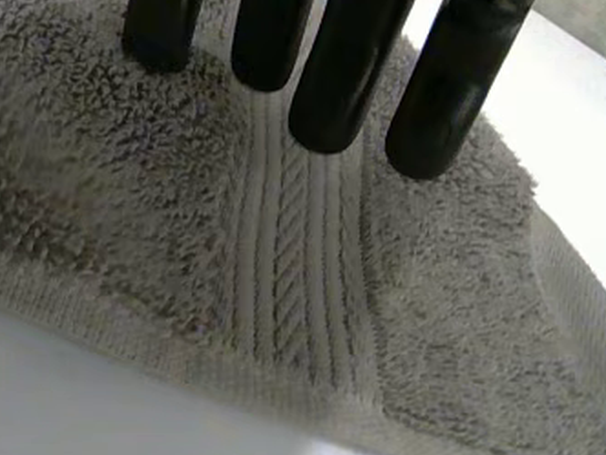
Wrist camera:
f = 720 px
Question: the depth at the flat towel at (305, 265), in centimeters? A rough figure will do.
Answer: 15cm

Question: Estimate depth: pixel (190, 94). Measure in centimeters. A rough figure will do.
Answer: 16cm

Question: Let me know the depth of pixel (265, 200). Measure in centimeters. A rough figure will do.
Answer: 16cm

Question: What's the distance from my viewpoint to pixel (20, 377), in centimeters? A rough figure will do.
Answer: 10cm

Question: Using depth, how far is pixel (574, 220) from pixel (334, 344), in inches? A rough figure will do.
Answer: 6in

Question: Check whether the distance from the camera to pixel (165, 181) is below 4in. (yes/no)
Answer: No

